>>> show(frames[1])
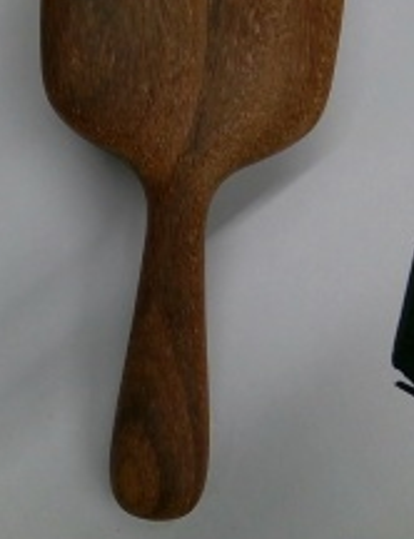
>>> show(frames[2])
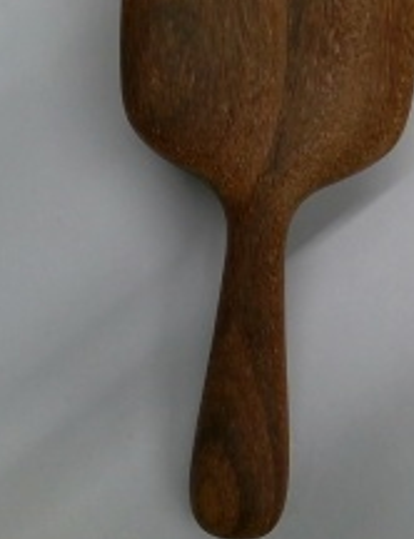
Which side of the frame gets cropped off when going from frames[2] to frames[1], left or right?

left

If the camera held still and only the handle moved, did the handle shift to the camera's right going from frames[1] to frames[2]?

yes

